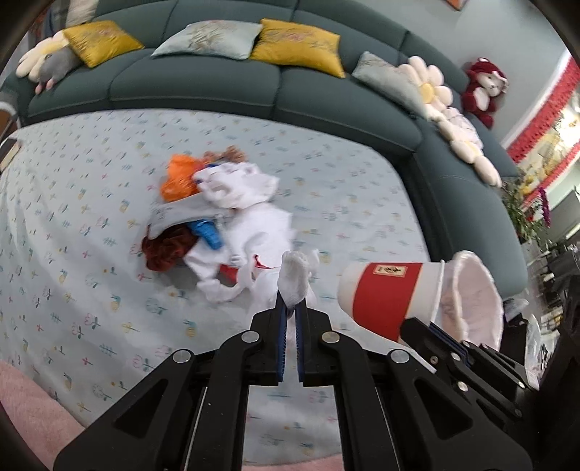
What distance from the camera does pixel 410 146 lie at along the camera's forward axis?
891 mm

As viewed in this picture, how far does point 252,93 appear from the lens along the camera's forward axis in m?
0.688

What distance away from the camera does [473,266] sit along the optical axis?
401mm

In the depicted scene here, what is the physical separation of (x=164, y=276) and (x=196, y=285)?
4.1 centimetres

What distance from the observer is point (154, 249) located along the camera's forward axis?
0.205m

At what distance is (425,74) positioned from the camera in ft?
3.224

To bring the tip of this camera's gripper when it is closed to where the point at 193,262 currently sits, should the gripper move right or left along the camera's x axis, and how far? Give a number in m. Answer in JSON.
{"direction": "left", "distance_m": 0.100}

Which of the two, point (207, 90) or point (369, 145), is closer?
point (207, 90)

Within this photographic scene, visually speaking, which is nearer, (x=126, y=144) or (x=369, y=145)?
(x=126, y=144)

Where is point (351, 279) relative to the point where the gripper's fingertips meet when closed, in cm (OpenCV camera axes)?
(5.3, 0.4, 5.9)

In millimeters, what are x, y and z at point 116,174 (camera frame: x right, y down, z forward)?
(-279, -98, 268)

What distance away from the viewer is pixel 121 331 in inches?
6.95

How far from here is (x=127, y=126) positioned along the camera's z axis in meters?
0.323

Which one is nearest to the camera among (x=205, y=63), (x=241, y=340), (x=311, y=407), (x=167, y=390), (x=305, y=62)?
(x=167, y=390)

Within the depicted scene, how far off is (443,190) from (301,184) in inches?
28.10

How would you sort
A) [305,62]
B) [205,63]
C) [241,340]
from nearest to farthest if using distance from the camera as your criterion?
[241,340]
[205,63]
[305,62]

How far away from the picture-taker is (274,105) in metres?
0.736

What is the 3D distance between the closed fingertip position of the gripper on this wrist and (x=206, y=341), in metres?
0.141

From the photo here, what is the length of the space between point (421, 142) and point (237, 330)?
43.50 inches

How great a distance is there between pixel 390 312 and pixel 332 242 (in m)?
0.178

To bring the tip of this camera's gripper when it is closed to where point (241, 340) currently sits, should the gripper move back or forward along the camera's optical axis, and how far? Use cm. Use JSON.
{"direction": "back", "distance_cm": 5.4}

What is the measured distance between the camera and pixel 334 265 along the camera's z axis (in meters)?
0.303

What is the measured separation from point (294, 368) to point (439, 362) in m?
0.167

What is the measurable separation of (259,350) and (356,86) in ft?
3.575

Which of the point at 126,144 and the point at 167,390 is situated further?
the point at 126,144

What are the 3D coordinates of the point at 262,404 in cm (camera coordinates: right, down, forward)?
(-3.0, 18.1, 18.7)

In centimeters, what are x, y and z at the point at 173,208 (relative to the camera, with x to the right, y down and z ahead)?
(-13.1, -3.0, 22.4)
